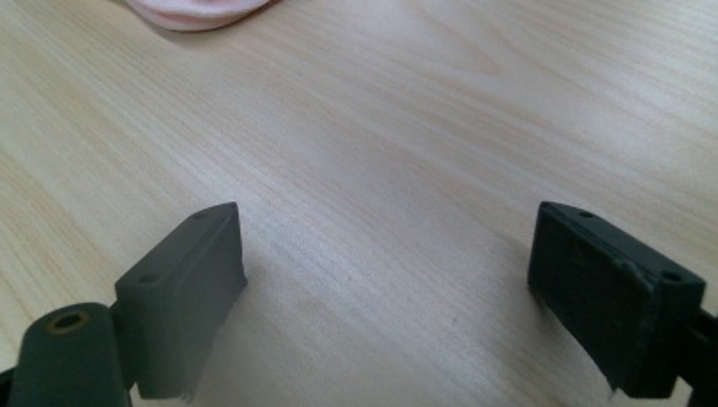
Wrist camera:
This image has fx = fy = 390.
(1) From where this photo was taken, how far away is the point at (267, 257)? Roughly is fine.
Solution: 4 in
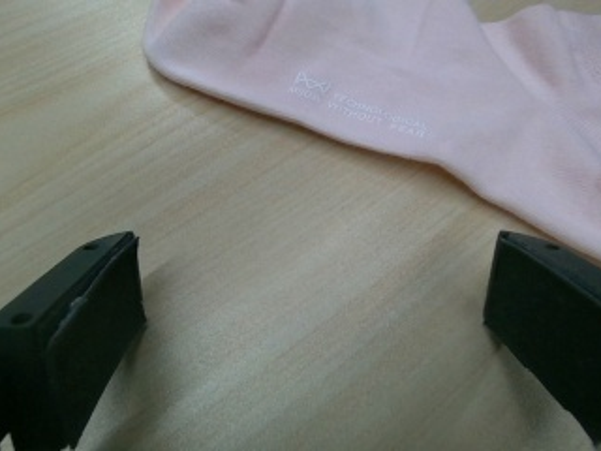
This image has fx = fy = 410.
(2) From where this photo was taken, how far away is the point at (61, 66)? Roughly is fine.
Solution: 6 in
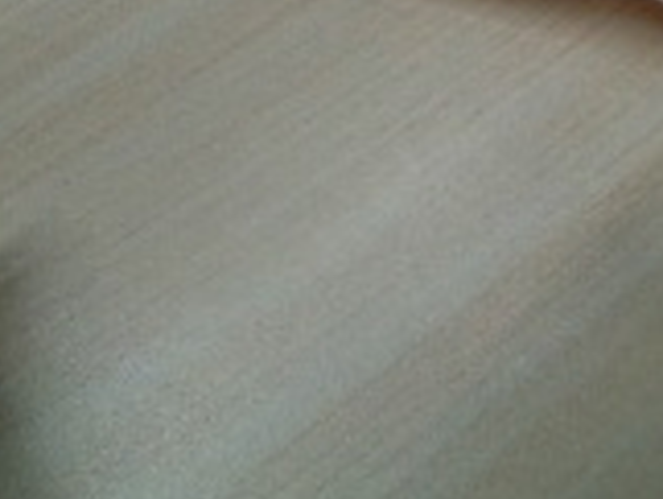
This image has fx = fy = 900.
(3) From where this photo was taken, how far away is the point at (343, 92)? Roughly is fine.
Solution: 5 in
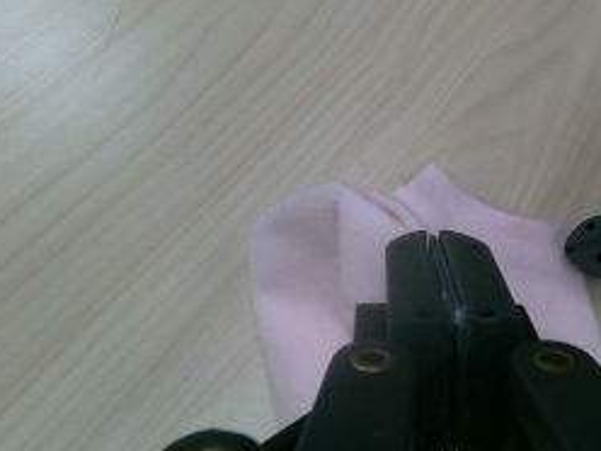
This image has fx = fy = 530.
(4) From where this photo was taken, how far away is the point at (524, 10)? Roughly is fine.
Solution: 9 in
